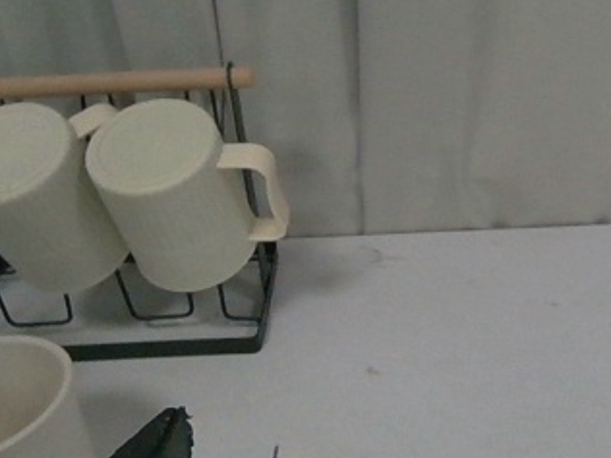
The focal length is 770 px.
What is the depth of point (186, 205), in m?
0.43
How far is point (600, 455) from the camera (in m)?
0.44
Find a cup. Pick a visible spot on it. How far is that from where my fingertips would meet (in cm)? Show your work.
Where the fingertips would meet: pixel (471, 412), depth ≈ 10.0 cm
Cup: pixel (12, 172), depth ≈ 42.0 cm
Forward = object depth - fingertip depth = 42.0 - 10.0 = 32.0 cm
Right of the fingertips ≈ -22.6 cm
Down from the fingertips ≈ -5.9 cm
Distance = √(forward² + right² + down²) = √(32.0² + (-22.6)² + (-5.9)²) = 39.6 cm
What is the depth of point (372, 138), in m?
0.59
